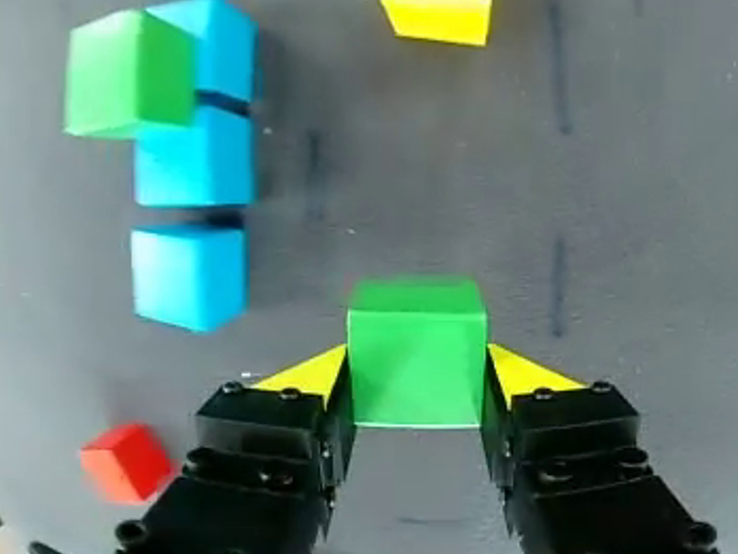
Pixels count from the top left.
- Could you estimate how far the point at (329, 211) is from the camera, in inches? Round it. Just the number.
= 6
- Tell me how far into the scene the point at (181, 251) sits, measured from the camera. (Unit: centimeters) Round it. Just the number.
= 13
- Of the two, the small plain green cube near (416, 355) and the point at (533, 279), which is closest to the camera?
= small plain green cube near (416, 355)
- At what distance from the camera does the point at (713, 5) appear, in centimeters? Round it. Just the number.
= 11
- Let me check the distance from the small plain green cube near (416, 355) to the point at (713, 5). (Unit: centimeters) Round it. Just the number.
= 16
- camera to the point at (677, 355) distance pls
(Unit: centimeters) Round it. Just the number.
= 14
